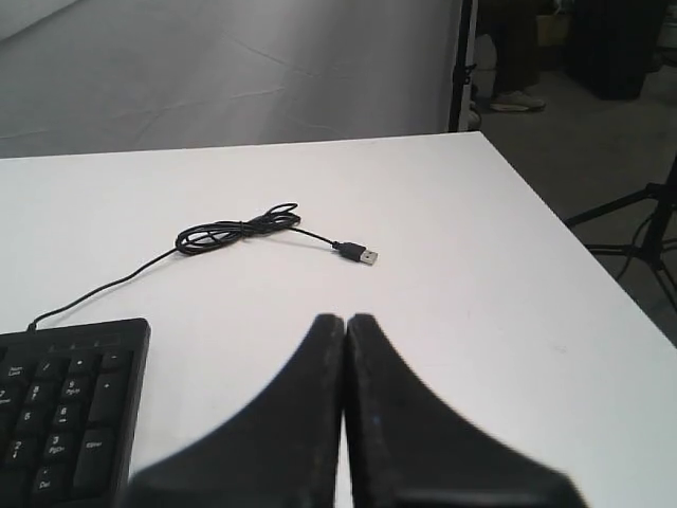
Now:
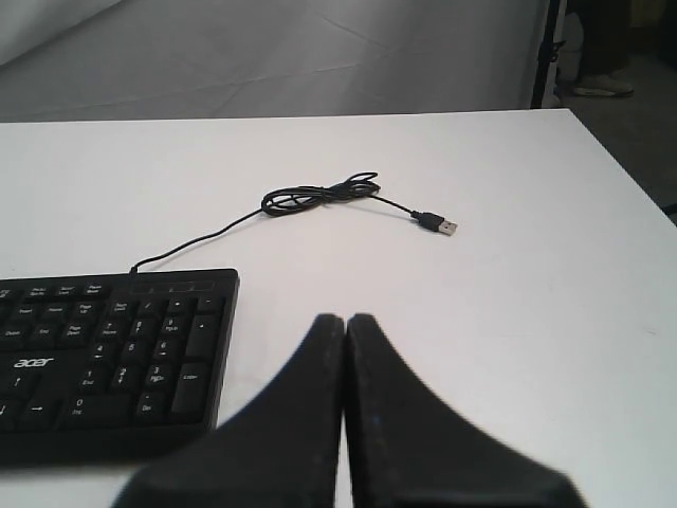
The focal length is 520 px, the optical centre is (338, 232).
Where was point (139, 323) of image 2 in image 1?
[36, 388]
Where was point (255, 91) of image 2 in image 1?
[175, 119]
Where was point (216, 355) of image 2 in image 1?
[123, 416]
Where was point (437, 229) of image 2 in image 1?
[358, 259]
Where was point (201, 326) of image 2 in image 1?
[106, 386]
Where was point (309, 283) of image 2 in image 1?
[227, 325]
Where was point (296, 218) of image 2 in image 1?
[213, 256]
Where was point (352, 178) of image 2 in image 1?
[272, 210]
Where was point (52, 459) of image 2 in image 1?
out of view
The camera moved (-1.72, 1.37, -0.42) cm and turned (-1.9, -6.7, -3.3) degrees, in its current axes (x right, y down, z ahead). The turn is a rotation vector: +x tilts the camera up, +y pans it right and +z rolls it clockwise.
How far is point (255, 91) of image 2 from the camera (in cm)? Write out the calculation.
Same point in image 1: (175, 119)
Lens distortion: small
With the camera's turn undone = (175, 119) rotated by (1.9, 6.7, 3.3) degrees = (246, 97)
Parallax in x = 246 − 255 = -9 px, too small to triangulate
Depth ≈ 111.4 cm
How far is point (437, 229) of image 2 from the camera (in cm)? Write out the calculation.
Same point in image 1: (358, 259)
Lens distortion: small
With the camera's turn undone = (358, 259) rotated by (1.9, 6.7, 3.3) degrees = (418, 245)
Parallax in x = 418 − 437 = -19 px
Pixels from centre = 418 − 338 = 80 px
Depth = (focal length × move right − pixels from centre × move ahead) ÷ parallax = (520 × (-1.72) − 80 × (-0.42)) ÷ (-19) = (-894.4 − (-33.6)) ÷ (-19) = -860.8 ÷ (-19) = 45.3 cm
